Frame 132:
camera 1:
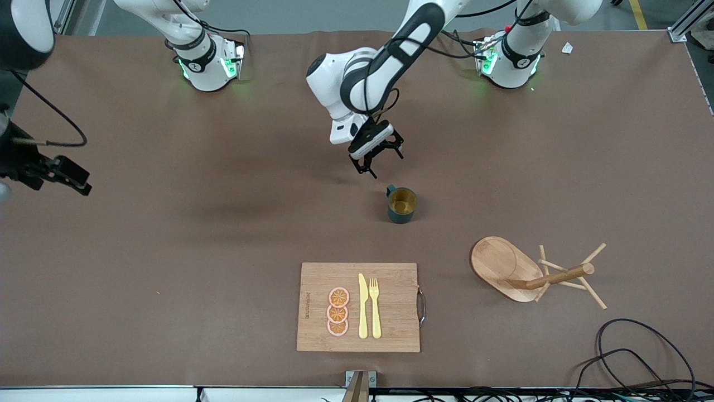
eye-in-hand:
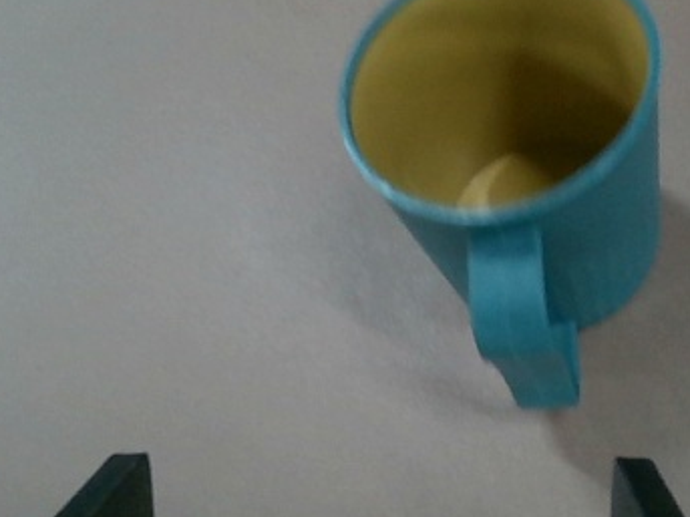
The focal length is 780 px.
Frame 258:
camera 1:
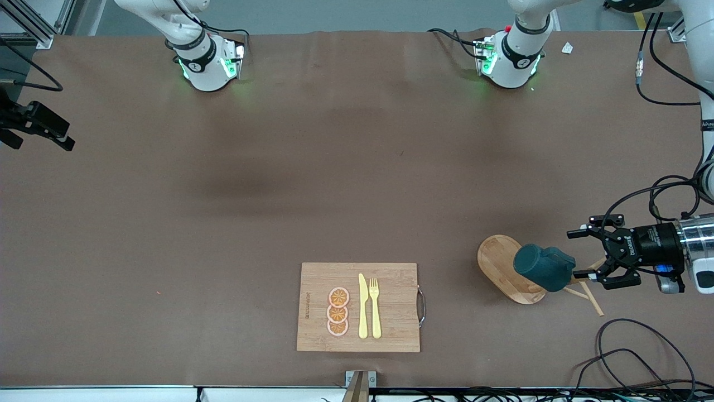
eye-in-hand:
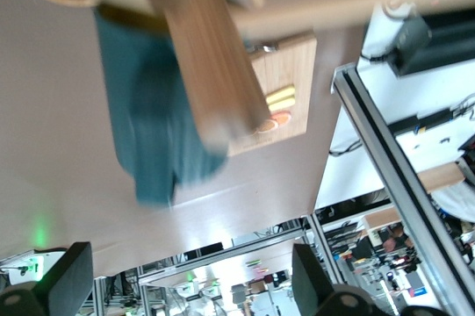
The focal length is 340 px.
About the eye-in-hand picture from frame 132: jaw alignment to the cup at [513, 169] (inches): 1.6 right, then 2.6 up
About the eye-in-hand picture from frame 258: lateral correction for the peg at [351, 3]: right
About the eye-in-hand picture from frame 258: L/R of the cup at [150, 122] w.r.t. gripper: left
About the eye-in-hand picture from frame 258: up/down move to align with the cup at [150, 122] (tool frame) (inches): 2.7 up
